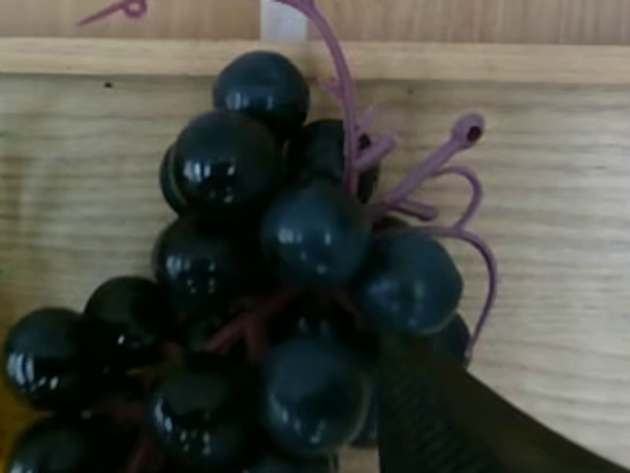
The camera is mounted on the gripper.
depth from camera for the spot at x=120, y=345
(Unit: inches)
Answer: 5.9 inches
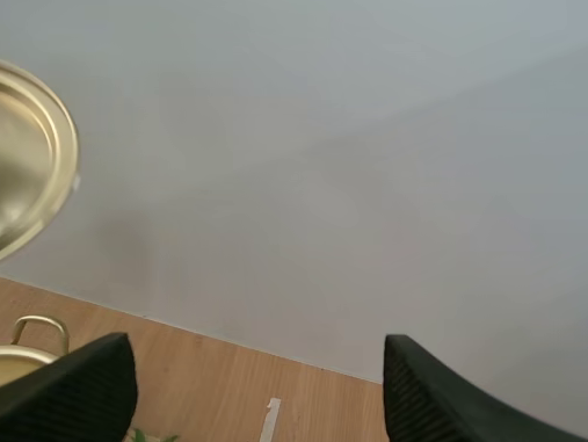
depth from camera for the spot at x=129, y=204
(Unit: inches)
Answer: 18.3 inches
